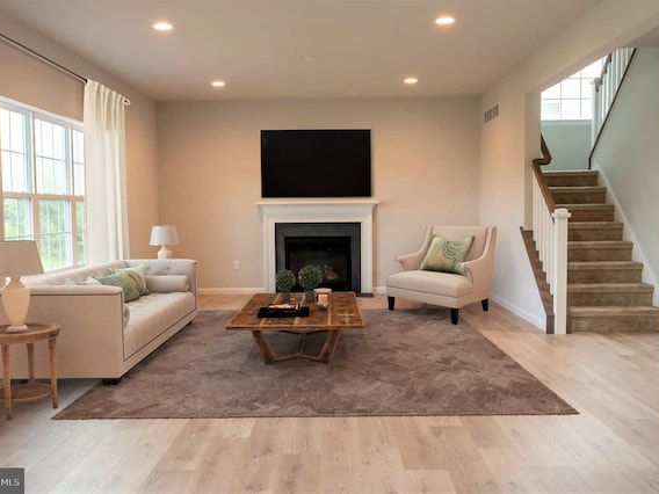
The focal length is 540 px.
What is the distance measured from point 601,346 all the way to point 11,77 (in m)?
5.12

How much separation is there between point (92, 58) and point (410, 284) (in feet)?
12.9

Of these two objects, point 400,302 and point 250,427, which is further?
point 400,302

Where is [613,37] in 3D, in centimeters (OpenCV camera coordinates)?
(204, -151, 394)

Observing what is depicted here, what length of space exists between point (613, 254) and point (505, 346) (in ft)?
6.33

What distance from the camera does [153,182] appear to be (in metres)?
7.17

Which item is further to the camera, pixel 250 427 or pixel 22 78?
pixel 22 78

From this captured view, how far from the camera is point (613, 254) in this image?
18.4ft

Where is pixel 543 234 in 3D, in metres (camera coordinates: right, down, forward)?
(2.11, -0.12, 5.38)

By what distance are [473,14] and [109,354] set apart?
363 cm

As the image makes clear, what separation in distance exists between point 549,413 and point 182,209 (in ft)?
18.5

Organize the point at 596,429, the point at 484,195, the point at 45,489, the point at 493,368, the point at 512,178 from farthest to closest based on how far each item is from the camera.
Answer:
the point at 484,195 → the point at 512,178 → the point at 493,368 → the point at 596,429 → the point at 45,489

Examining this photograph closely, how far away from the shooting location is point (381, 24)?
440cm

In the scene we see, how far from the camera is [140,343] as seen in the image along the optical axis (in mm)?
3835

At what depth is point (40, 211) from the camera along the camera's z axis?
4.60 meters

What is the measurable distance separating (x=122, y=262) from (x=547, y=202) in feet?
13.5

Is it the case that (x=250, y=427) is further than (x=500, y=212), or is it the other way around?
(x=500, y=212)

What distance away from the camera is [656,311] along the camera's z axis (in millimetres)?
5037

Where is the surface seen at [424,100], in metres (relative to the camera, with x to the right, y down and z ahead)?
(1.28, -1.99, 7.36)

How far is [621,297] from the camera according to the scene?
5242 millimetres

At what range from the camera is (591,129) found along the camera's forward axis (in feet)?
24.1

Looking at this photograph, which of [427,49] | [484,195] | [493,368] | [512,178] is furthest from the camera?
[484,195]

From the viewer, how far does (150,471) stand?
236 cm
